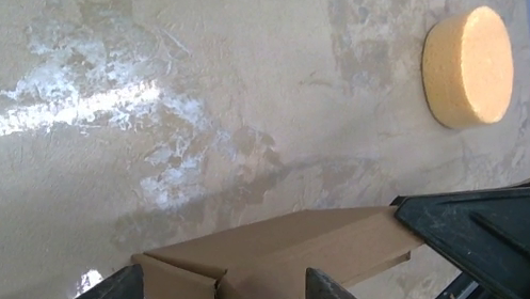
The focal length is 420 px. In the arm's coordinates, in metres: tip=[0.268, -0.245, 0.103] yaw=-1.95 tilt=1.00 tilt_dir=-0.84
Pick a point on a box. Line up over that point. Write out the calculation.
Box: at (233, 281)
Going straight down, the gripper lands at: (155, 260)
Offset right in the picture ≈ 0.008 m
Offset up in the picture ≈ -0.003 m
Picture right, in the arm's axes = (cos(yaw), sin(yaw)) = (cos(-1.95), sin(-1.95)) = (-0.370, -0.929)
Picture up, in the arm's axes = (-sin(yaw), cos(yaw)) = (0.929, -0.370)
Move = offset right * picture right + offset up * picture up = 0.008 * (-0.370, -0.929) + (-0.003) * (0.929, -0.370) = (-0.006, -0.006) m
Goal = tip + move = (0.268, -0.245) + (-0.006, -0.006) = (0.262, -0.251) m
Distance to move = sqrt((-0.006)^2 + (-0.006)^2) = 0.008 m
Lined up to begin with (within 0.02 m)? 0.008 < 0.02, so yes
